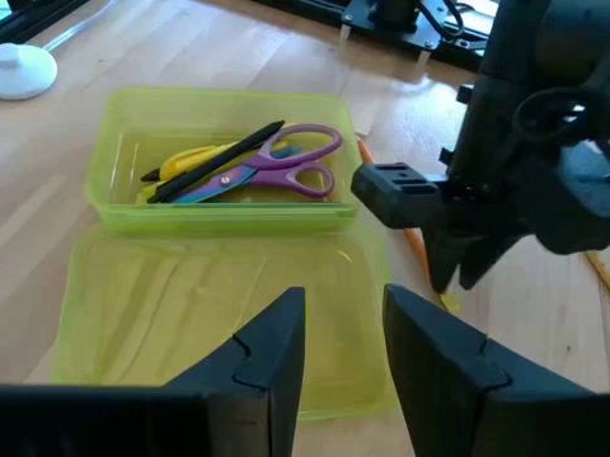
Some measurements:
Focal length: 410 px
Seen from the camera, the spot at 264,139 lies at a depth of thirty-eight centimetres.
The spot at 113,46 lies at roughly forty-seven centimetres from the camera.
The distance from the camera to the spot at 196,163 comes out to thirty-five centimetres.
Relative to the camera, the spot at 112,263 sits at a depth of thirty-one centimetres.
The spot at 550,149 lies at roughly twenty-two centimetres from the camera.
